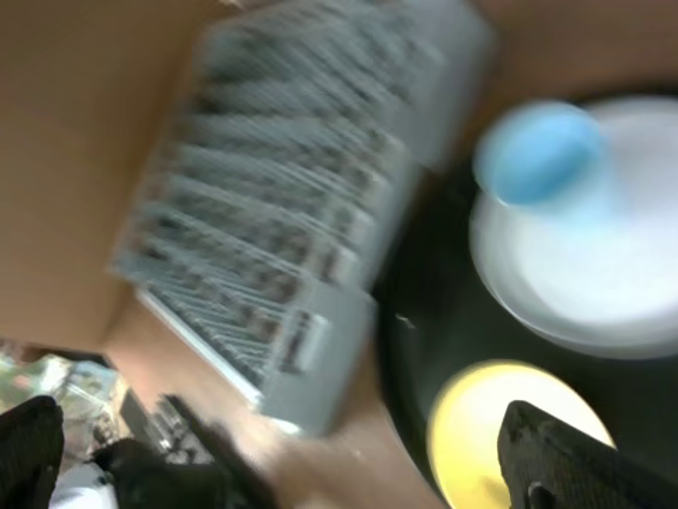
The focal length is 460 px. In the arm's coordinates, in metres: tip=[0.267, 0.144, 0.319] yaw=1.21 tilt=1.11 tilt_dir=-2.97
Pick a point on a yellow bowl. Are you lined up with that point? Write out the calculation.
Yellow bowl: pixel (497, 382)
Spot straight below the gripper: (630, 460)
Error right in the picture ~ -0.064 m
Error up in the picture ~ 0.055 m
Picture right, in the arm's axes = (cos(yaw), sin(yaw)) = (cos(1.21), sin(1.21)) = (0.353, 0.936)
Picture up, in the arm's axes = (-sin(yaw), cos(yaw)) = (-0.936, 0.353)
Move = error right * picture right + error up * picture up = -0.064 * (0.353, 0.936) + 0.055 * (-0.936, 0.353) = (-0.074, -0.040) m
New position = tip + move = (0.267, 0.144) + (-0.074, -0.040) = (0.193, 0.104) m
Length of the move = sqrt((-0.074)**2 + (-0.040)**2) = 0.084 m
Lined up (within 0.02 m)? 0.084 >= 0.02, so no
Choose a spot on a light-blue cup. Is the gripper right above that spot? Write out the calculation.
Light-blue cup: pixel (544, 171)
Spot straight below the gripper: (630, 460)
Error right in the picture ~ 0.012 m (measured parallel to the ground, though from here the point appears left of the landing spot)
Error up in the picture ~ 0.192 m
Picture right, in the arm's axes = (cos(yaw), sin(yaw)) = (cos(1.21), sin(1.21)) = (0.353, 0.936)
Picture up, in the arm's axes = (-sin(yaw), cos(yaw)) = (-0.936, 0.353)
Move = error right * picture right + error up * picture up = 0.012 * (0.353, 0.936) + 0.192 * (-0.936, 0.353) = (-0.175, 0.079) m
New position = tip + move = (0.267, 0.144) + (-0.175, 0.079) = (0.092, 0.223) m
Length of the move = sqrt((-0.175)**2 + 0.079**2) = 0.192 m
Lined up (within 0.02 m)? 0.192 >= 0.02, so no
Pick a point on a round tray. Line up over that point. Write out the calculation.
Round tray: pixel (660, 400)
Spot straight below the gripper: (630, 460)
Error right in the picture ~ 0.026 m
Error up in the picture ~ 0.036 m
Picture right, in the arm's axes = (cos(yaw), sin(yaw)) = (cos(1.21), sin(1.21)) = (0.353, 0.936)
Picture up, in the arm's axes = (-sin(yaw), cos(yaw)) = (-0.936, 0.353)
Move = error right * picture right + error up * picture up = 0.026 * (0.353, 0.936) + 0.036 * (-0.936, 0.353) = (-0.025, 0.037) m
New position = tip + move = (0.267, 0.144) + (-0.025, 0.037) = (0.242, 0.181) m
Length of the move = sqrt((-0.025)**2 + 0.037**2) = 0.045 m
Already lined up (within 0.02 m)? 0.045 >= 0.02, so no
